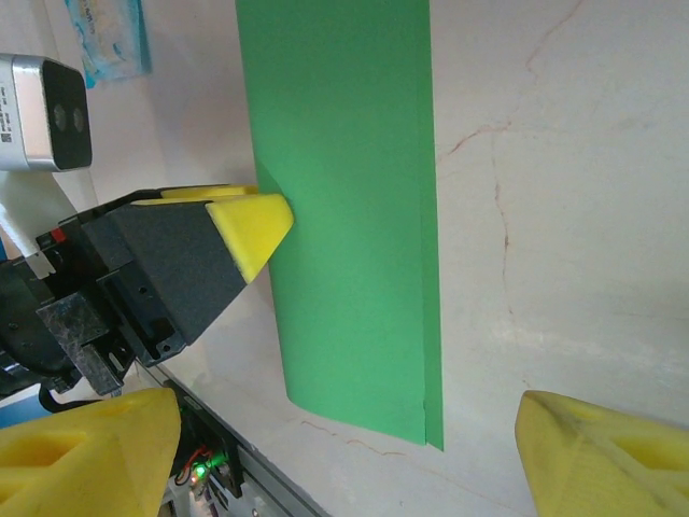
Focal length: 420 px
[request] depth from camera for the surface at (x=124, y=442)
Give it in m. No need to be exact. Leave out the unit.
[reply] 0.07
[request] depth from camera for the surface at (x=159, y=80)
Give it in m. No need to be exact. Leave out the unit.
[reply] 0.32
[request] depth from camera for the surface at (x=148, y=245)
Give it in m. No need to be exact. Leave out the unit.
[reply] 0.16
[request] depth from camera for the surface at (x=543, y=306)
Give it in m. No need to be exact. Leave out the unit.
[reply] 0.13
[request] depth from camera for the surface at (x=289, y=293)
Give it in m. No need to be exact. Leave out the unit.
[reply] 0.22
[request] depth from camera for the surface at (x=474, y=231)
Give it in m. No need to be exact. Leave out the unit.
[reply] 0.14
